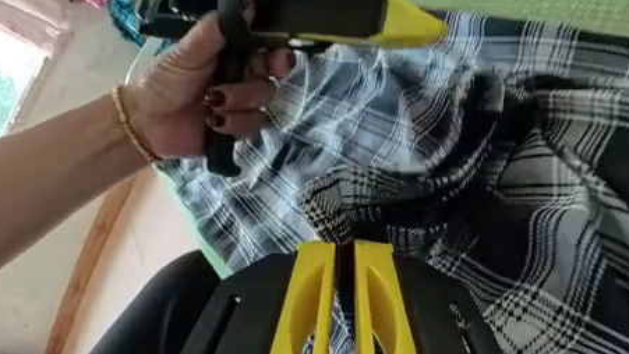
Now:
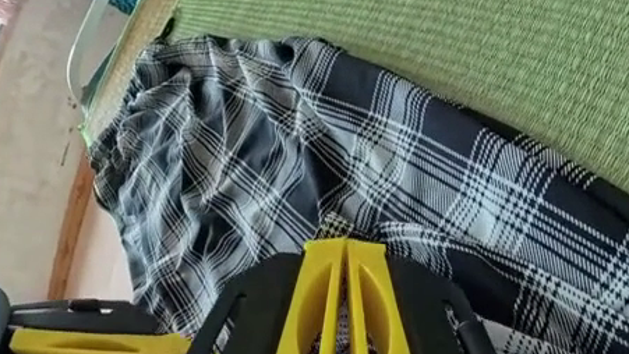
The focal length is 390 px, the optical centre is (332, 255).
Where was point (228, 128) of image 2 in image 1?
[310, 77]
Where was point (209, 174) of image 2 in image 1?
[288, 115]
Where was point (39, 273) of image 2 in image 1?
[47, 306]
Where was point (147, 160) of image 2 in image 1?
hidden
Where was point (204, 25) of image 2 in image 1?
hidden
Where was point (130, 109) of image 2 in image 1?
hidden
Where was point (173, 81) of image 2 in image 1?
hidden
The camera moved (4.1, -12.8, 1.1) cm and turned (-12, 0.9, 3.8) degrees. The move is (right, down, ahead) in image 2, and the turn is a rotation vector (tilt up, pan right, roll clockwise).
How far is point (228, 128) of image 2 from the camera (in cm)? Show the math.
Match in image 1: (310, 77)
Lens distortion: too large to triangulate
Estimated depth ≈ 28.0 cm
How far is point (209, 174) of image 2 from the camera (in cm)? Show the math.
Match in image 1: (288, 115)
Lens distortion: small
Corrected for the turn = (288, 115) rotated by (12, -0.9, -3.8) degrees = (264, 17)
Disparity in y = 17 − 174 = -157 px
Pixels from centre = 17 − 255 = -238 px
Depth = (focal length × move down − pixels from centre × move ahead) / disparity = (390 × (-12.8) − (-238) × 1.1) / (-157) = (-4992 − (-261.8)) / (-157) = -4730.2 / (-157) = 30.1 cm
